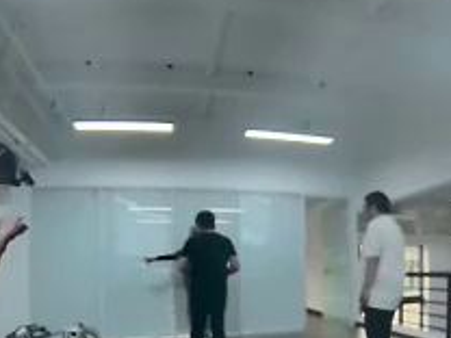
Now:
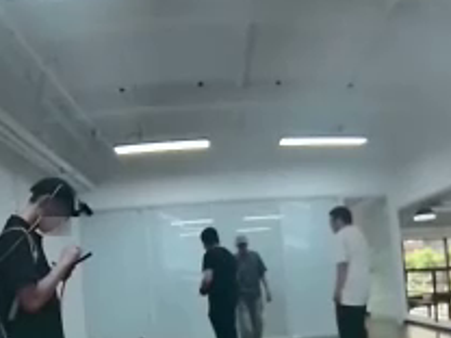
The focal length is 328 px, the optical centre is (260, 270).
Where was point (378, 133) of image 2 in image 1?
[345, 134]
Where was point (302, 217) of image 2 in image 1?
[261, 213]
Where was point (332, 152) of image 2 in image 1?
[297, 149]
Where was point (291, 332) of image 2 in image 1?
[242, 327]
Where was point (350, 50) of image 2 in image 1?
[325, 49]
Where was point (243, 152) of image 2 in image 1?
[207, 141]
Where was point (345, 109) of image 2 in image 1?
[315, 107]
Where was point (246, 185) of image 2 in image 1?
[207, 174]
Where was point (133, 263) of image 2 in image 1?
[83, 245]
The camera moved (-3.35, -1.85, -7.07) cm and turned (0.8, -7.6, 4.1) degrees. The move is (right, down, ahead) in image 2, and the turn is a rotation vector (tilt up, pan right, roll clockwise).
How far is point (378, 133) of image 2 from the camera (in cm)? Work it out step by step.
In image 1: (345, 134)
Lens distortion: too large to triangulate
Depth ~ 487.3 cm
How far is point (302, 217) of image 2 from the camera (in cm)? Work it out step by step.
In image 1: (261, 213)
Lens distortion: small
Without the rotation = (261, 213) rotated by (-0.8, 7.6, -4.1) degrees = (301, 216)
Shift in x = 301 - 302 = -1 px, too small to triangulate
Depth ~ 468.8 cm
